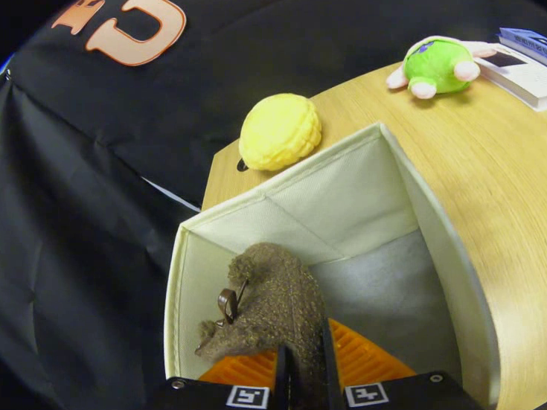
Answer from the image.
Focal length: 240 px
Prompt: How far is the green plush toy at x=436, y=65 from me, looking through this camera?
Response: 24.6cm

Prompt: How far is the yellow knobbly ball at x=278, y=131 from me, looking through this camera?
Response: 36.8cm

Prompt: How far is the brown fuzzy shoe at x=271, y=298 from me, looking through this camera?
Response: 12.9cm

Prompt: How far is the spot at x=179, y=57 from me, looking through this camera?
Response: 50.9cm

